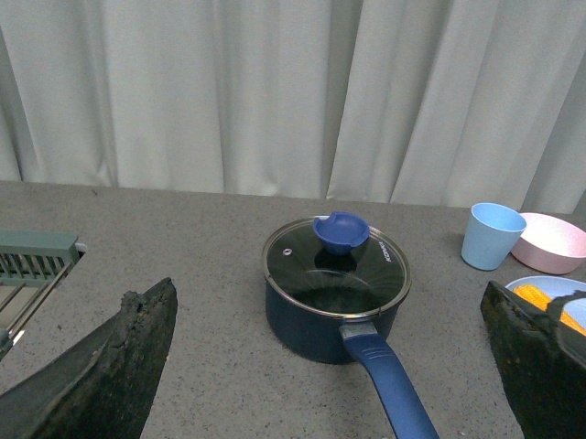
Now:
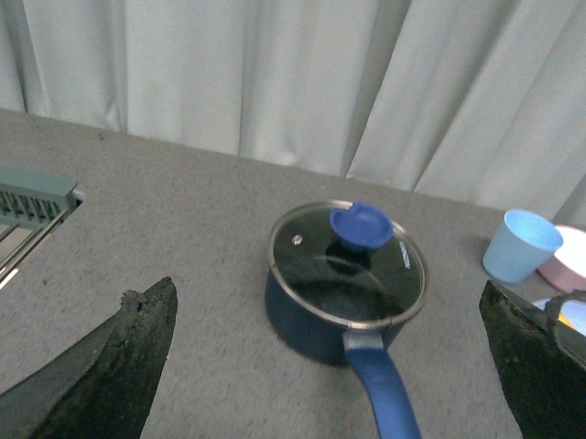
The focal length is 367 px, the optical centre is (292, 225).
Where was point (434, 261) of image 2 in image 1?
[417, 260]
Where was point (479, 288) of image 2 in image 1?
[463, 279]
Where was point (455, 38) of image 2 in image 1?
[400, 64]
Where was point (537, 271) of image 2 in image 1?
[510, 254]
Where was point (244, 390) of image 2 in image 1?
[258, 396]
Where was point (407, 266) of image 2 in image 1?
[388, 260]
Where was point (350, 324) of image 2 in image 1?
[344, 316]
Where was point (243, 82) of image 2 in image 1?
[220, 126]
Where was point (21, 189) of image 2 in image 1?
[25, 249]
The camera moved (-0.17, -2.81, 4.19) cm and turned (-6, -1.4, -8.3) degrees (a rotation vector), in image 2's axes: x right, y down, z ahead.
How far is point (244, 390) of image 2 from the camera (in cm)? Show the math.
Match in image 1: (258, 396)
Lens distortion: small
Without the rotation = (258, 396) rotated by (6, 1.4, 8.3) degrees = (248, 345)
Shift in y = 345 - 390 = -45 px
Pixels from centre = 345 - 225 = 120 px
Depth = (focal length * move down - pixels from centre * move ahead) / shift = (367 * (-2.81) - 120 * 4.19) / (-45) = (-1031.27 - 502.8) / (-45) = -1534.07 / (-45) = 34.1 cm
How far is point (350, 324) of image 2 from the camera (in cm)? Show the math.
Match in image 1: (344, 316)
Lens distortion: small
Without the rotation = (344, 316) rotated by (6, 1.4, 8.3) degrees = (341, 283)
Shift in y = 283 - 324 = -41 px
Pixels from centre = 283 - 225 = 58 px
Depth = (focal length * move down - pixels from centre * move ahead) / shift = (367 * (-2.81) - 58 * 4.19) / (-41) = (-1031.27 - 243.02) / (-41) = -1274.29 / (-41) = 31.1 cm
